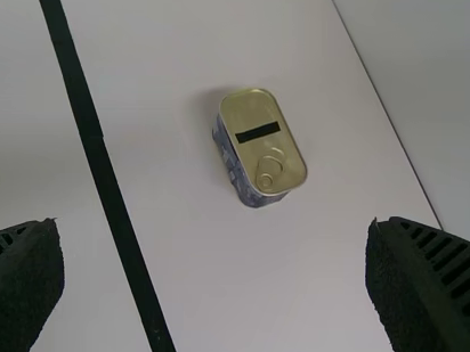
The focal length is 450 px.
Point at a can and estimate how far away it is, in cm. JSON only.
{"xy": [251, 133], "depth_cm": 39.5}
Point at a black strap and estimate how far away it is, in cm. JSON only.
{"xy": [79, 95], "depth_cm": 41.1}
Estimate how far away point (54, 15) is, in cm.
42.8
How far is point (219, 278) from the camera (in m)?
0.393
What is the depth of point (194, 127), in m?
0.432
